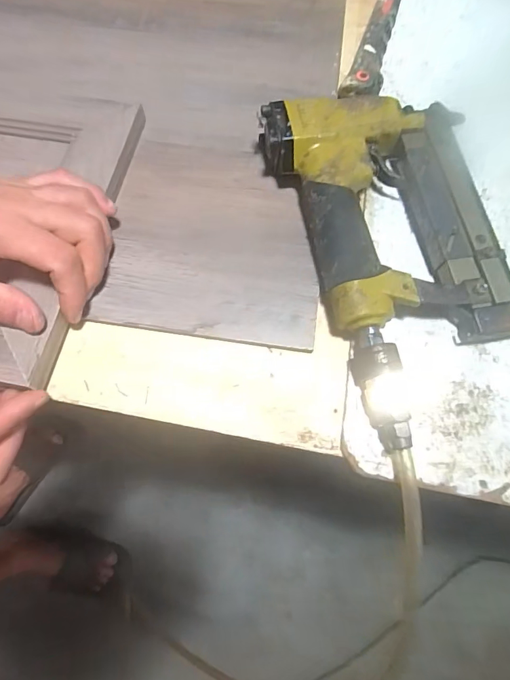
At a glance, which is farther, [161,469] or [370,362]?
[161,469]

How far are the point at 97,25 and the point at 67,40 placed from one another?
0.03 metres

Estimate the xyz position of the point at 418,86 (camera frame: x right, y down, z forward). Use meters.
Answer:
(0.145, -0.226, 0.368)

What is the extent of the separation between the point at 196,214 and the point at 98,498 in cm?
91.3

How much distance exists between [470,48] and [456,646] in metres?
1.10

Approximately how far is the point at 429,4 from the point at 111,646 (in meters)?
1.21

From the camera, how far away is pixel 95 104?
325mm

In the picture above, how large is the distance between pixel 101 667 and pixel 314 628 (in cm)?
45.0

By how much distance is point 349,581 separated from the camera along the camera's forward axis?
979 mm

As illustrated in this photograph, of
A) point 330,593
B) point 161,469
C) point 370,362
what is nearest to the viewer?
point 370,362

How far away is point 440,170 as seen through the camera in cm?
29.7

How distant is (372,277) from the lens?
0.867 feet

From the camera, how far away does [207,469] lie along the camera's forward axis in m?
1.08

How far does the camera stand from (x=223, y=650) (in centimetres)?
93.2

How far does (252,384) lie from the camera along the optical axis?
0.901 ft

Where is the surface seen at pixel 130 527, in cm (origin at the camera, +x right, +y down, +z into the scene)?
(-28.9, 43.2, 101.0)

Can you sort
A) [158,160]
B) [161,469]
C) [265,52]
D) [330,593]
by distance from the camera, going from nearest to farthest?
[158,160]
[265,52]
[330,593]
[161,469]

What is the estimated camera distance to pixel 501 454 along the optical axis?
0.26 meters

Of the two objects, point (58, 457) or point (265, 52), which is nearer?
point (265, 52)

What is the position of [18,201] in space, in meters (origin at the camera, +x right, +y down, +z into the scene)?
(-0.144, -0.085, 0.250)

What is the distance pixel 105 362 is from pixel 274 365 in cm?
11.1

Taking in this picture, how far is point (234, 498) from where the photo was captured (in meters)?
1.05
